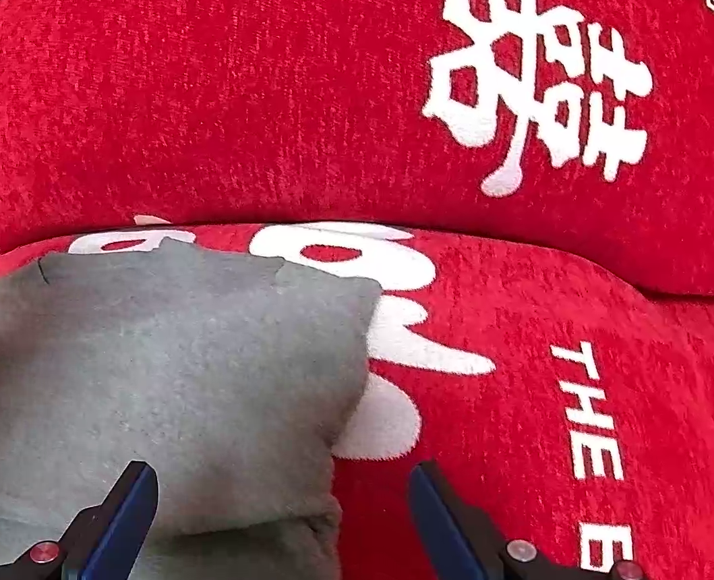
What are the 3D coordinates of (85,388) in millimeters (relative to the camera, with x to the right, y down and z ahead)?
(-151, 51, 192)

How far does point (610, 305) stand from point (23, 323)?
1.506ft

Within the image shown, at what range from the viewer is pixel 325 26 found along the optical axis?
0.806ft

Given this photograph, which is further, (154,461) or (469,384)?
(469,384)

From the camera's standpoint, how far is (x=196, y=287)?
260 millimetres

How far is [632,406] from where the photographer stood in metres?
0.21

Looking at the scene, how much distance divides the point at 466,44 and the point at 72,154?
32.6 cm

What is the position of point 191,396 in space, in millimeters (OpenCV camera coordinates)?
(-80, 51, 187)

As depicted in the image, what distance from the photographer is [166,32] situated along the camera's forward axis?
244 millimetres

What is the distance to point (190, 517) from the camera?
130 millimetres

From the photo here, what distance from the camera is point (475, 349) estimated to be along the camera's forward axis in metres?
0.24

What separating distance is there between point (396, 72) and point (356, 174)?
0.09 meters

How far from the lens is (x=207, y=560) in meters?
0.12

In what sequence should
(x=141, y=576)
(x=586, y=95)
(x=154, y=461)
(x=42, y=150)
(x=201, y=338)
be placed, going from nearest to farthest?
(x=141, y=576)
(x=154, y=461)
(x=201, y=338)
(x=586, y=95)
(x=42, y=150)

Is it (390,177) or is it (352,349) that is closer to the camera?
(352,349)

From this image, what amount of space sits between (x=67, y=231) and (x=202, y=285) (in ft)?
0.76

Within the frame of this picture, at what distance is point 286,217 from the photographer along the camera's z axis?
0.35 meters
